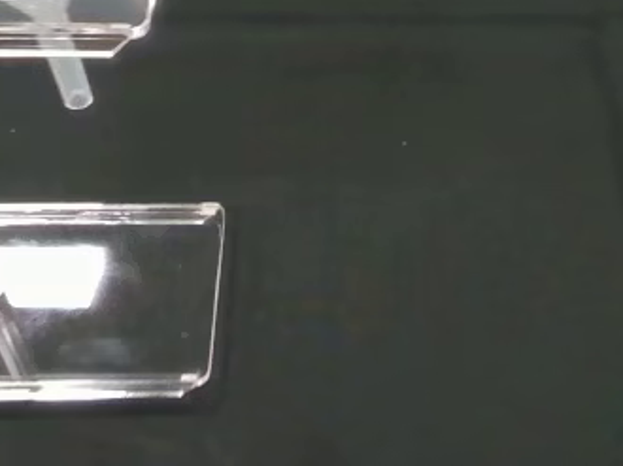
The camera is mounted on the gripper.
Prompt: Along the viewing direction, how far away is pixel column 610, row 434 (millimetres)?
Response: 461 mm.

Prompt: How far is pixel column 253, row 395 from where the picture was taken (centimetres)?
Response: 47.7 cm.

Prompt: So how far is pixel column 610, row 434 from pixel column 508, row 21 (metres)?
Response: 0.254 m.

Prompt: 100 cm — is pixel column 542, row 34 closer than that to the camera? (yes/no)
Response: Yes.

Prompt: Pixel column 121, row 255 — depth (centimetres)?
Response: 52.4 cm.

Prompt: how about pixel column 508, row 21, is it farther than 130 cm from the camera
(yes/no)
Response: No.

